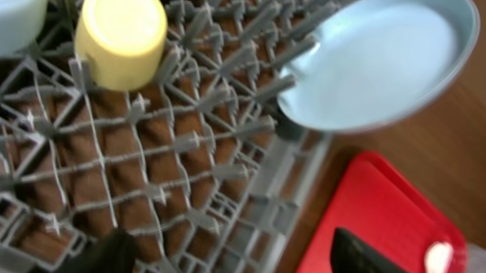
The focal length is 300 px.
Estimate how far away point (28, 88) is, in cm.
25.7
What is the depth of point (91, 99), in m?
0.296
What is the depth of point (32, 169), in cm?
27.2
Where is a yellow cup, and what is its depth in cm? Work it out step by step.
Position in the image: (121, 31)
Opposite edges: (78, 23), (163, 45)
Size in pixels = sqrt((163 - 78)**2 + (45 - 23)**2) = 88 px
Actual size ~ 6.0 cm
Distance from the camera = focal length * actual size / size in pixels = 300 * 6.0 / 88 = 20.5 cm
